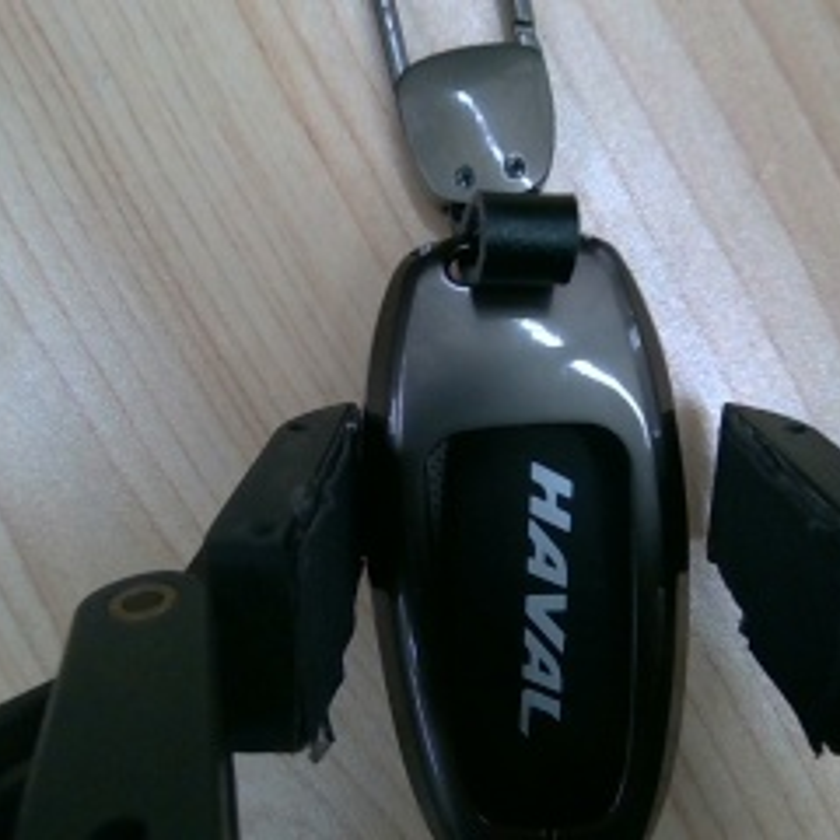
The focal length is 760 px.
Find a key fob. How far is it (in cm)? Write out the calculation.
Position in the image: (523, 505)
Opposite edges: (372, 516), (684, 516)
Apparent size = 684 − 372 = 312 px
Actual size ≈ 3.4 cm
Depth = focal length × actual size ÷ apparent size = 760 × 3.4 ÷ 312 = 8.3 cm
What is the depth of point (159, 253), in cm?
11.0
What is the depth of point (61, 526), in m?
0.112
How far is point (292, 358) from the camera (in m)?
0.111
